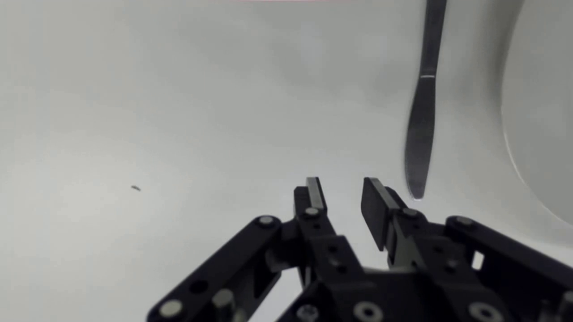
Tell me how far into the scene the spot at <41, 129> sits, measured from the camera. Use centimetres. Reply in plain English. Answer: Approximately 23.3 cm.
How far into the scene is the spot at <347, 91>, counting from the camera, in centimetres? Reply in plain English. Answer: That's 20.1 cm.
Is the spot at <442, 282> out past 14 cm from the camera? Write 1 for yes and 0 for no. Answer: 0
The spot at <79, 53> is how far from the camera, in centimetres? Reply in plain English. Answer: The depth is 20.6 cm.
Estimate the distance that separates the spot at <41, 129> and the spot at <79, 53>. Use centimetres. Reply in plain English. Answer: My estimate is 7.2 cm.
